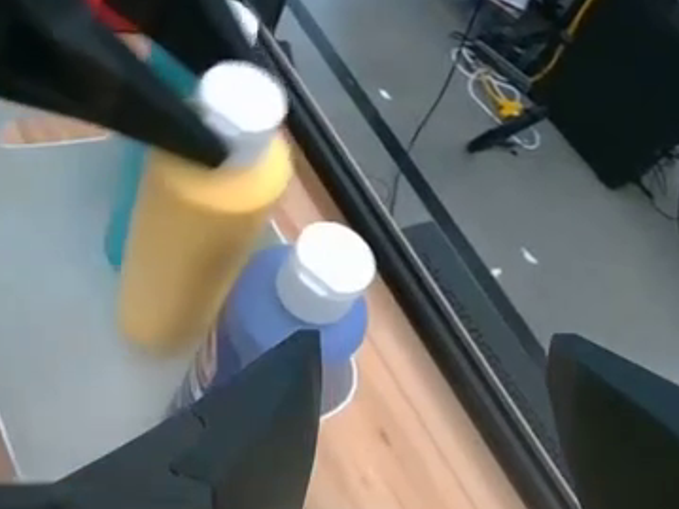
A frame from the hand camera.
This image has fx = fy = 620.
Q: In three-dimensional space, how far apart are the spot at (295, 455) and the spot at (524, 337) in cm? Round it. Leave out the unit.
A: 168
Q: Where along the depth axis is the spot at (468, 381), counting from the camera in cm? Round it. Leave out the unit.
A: 39
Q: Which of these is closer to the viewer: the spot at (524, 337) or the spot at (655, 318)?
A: spot at (524, 337)
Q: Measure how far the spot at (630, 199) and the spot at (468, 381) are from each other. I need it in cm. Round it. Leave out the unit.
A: 224
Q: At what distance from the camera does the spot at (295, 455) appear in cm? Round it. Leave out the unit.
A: 9
